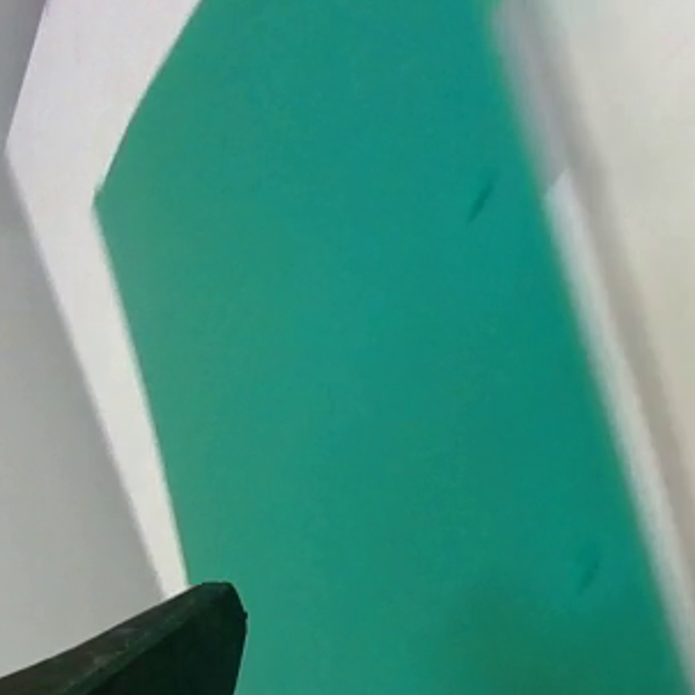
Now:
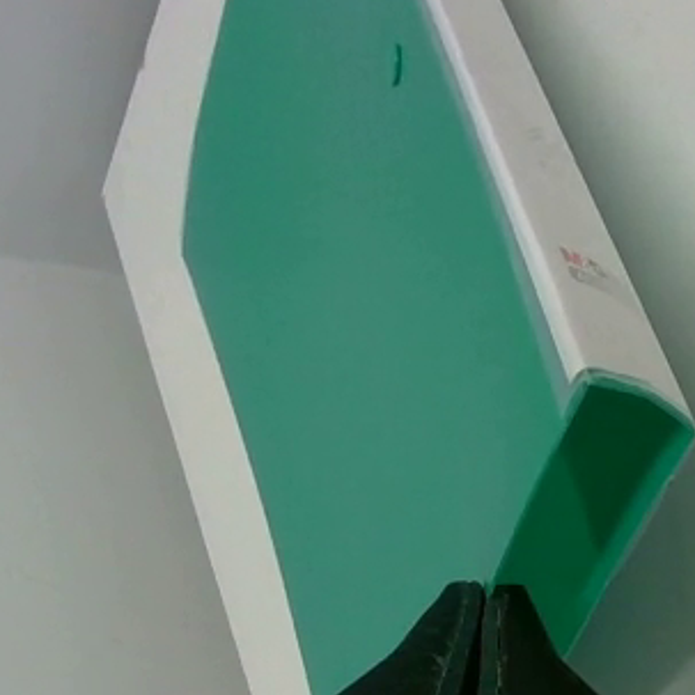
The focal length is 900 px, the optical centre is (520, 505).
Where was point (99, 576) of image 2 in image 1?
[30, 587]
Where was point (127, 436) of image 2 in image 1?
[50, 423]
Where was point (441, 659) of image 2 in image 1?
on the gripper
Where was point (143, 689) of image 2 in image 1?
out of view
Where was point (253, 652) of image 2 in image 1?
hidden
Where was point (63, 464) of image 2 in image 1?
out of view
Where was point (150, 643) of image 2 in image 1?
hidden
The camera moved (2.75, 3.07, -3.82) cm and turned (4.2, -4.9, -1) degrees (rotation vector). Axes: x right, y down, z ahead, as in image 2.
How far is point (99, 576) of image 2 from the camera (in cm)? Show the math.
Match in image 1: (30, 587)
Lens distortion: small
Corrected for the turn = (30, 587) rotated by (-4.2, 4.9, 1) degrees = (120, 642)
Disparity in y = 642 - 576 = 66 px
Pixels from centre = 642 - 505 = 137 px
Depth = (focal length * move down - pixels from centre * move ahead) / disparity = (900 * 3.07 - 137 * (-3.82)) / 66 = (2763 - (-523.34)) / 66 = 3286.34 / 66 = 49.8 cm
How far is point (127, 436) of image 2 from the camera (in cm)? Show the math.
Match in image 1: (50, 423)
Lens distortion: small
Corrected for the turn = (50, 423) rotated by (-4.2, 4.9, 1) degrees = (147, 484)
Disparity in y = 484 - 436 = 48 px
Pixels from centre = 484 - 505 = -21 px
Depth = (focal length * move down - pixels from centre * move ahead) / disparity = (900 * 3.07 - (-21) * (-3.82)) / 48 = (2763 - 80.22) / 48 = 2682.78 / 48 = 55.9 cm
